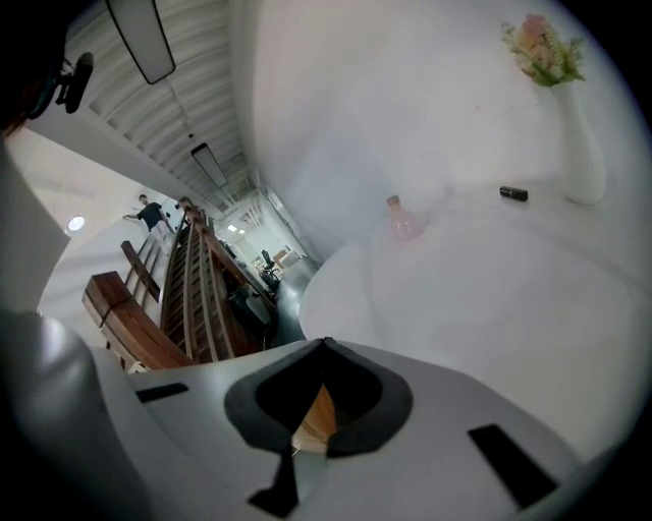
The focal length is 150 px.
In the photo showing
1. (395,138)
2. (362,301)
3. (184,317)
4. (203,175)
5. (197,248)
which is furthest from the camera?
(203,175)

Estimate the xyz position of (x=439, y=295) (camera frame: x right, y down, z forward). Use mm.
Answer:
(159, 45, 182)

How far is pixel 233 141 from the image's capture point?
5.800ft

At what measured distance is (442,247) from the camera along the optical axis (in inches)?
9.80

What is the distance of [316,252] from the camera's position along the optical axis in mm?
2773

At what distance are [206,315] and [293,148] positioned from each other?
1.49 m

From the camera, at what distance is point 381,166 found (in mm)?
582

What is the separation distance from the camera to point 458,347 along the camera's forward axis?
4.61 inches

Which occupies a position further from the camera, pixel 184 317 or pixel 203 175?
pixel 203 175

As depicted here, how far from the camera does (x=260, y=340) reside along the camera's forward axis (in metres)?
1.62

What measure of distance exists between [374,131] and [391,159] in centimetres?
13.0

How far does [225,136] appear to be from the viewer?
5.112ft

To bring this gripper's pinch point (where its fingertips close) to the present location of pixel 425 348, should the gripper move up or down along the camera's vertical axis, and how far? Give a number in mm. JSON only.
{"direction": "down", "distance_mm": 43}

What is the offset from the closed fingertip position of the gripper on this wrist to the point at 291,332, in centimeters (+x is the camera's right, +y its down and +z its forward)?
(-37.7, 76.2, 160.0)

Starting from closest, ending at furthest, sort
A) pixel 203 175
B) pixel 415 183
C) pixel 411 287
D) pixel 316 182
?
pixel 411 287 < pixel 415 183 < pixel 316 182 < pixel 203 175

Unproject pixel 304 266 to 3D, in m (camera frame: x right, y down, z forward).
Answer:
(-0.493, 0.073, 3.689)

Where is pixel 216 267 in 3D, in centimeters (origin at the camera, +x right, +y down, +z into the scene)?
(-149.7, 5.5, 188.6)

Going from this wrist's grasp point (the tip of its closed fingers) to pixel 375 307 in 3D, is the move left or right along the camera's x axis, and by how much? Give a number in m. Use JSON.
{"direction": "right", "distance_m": 0.091}

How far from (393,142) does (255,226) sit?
4.53m

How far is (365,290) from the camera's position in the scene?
297 millimetres

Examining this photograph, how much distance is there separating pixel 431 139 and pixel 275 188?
2209 millimetres

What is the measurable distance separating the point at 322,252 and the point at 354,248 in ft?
6.30

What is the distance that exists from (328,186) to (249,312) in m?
1.57

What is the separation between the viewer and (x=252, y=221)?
4203 millimetres

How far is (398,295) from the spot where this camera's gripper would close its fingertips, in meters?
0.18

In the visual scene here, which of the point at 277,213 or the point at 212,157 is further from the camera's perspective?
the point at 277,213

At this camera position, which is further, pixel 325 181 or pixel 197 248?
pixel 197 248
